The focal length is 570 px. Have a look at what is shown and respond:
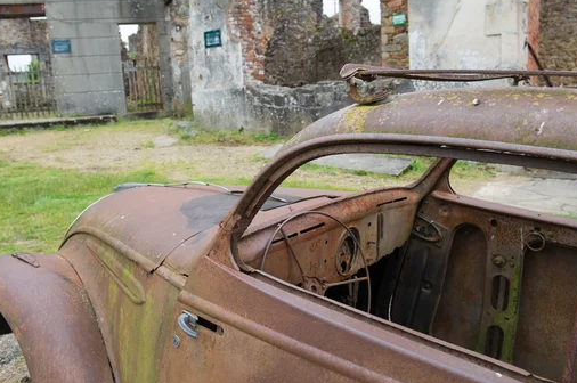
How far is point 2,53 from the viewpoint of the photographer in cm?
2312

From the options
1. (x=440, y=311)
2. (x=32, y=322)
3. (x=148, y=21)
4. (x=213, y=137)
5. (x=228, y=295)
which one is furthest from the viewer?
(x=148, y=21)

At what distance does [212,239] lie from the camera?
178 cm

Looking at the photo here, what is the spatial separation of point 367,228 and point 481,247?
52 cm

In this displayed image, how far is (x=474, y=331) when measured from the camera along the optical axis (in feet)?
8.00

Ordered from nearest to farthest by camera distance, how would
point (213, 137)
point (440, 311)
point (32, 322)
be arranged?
point (32, 322) < point (440, 311) < point (213, 137)

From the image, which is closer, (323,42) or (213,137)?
(213,137)

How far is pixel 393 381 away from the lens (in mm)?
1326

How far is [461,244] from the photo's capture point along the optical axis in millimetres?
2543

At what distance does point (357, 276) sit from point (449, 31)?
6907 millimetres

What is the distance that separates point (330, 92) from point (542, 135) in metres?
9.21

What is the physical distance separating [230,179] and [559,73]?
629 centimetres

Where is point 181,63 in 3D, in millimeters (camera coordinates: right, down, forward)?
(-3113, -3743, 16496)

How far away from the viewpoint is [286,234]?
204 cm

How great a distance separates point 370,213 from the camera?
241 centimetres

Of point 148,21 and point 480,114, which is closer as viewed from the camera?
point 480,114

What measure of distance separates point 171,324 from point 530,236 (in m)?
1.46

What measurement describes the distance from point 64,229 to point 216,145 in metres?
5.81

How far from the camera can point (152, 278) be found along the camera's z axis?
196 centimetres

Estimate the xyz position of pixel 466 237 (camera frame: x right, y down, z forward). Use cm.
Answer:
(79, 21, 253)

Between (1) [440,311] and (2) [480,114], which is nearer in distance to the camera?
(2) [480,114]

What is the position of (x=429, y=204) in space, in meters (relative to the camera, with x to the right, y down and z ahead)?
(0.66, 0.06, 2.66)

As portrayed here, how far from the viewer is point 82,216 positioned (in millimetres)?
2759
